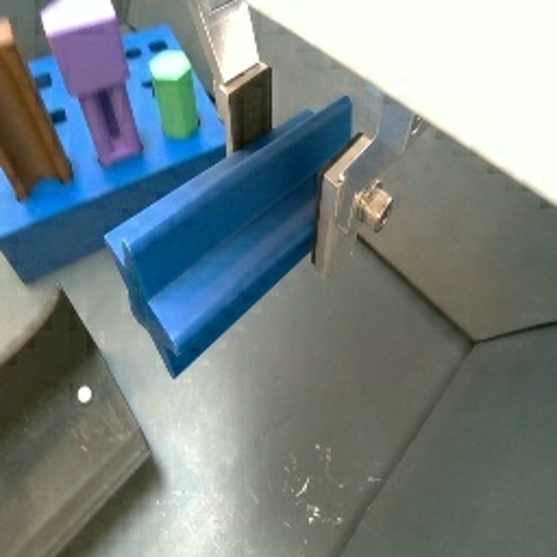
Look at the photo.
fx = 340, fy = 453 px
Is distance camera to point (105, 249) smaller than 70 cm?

yes

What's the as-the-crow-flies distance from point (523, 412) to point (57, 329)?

~33.2 cm

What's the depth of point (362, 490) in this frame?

~25.0 cm

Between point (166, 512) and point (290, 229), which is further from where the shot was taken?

point (166, 512)

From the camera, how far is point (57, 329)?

~25.1 cm

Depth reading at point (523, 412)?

~22.7 cm

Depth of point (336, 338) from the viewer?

~30.8 cm

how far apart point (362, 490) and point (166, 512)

~14.3 cm

